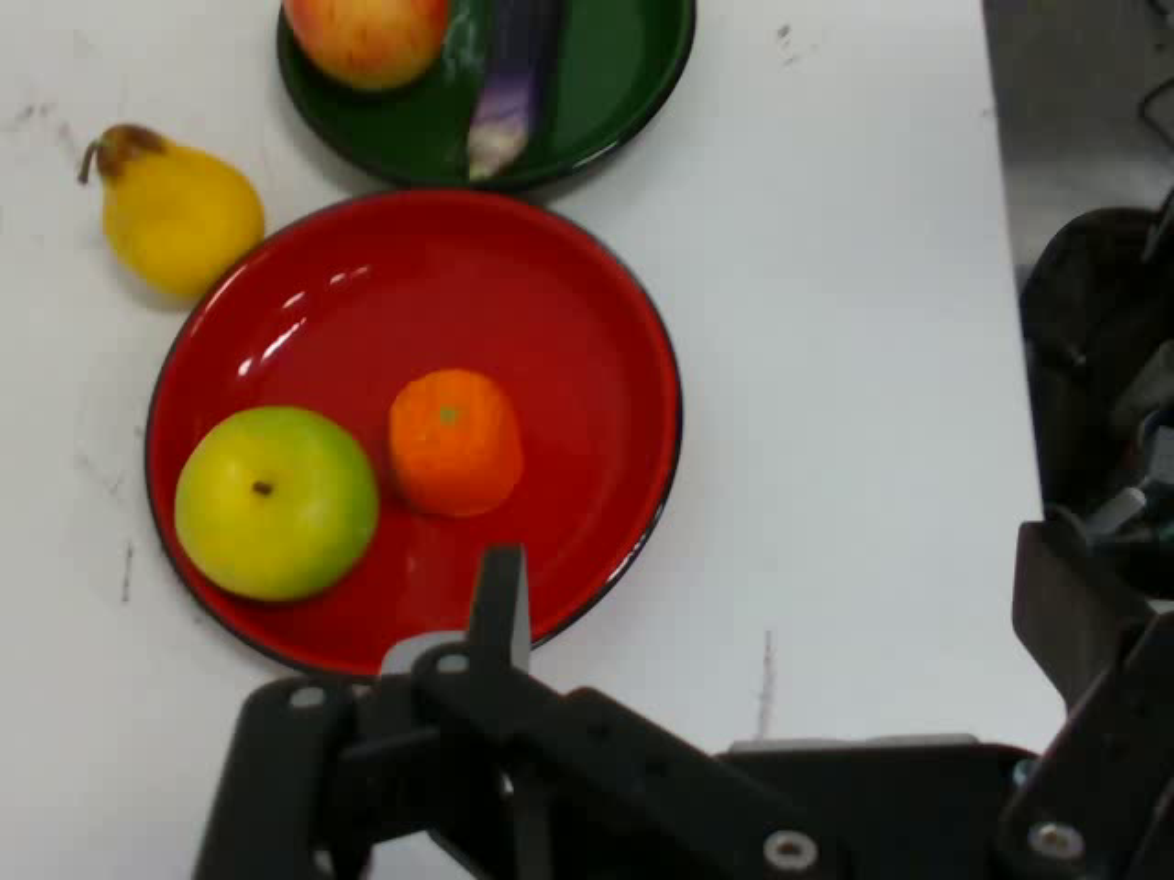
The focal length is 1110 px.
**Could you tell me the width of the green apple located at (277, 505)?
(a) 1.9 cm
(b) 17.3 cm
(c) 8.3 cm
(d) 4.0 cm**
c

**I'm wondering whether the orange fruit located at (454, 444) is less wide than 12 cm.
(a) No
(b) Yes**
b

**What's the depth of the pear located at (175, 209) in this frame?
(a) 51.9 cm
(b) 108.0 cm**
a

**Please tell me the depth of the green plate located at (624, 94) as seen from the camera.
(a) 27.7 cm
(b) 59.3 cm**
b

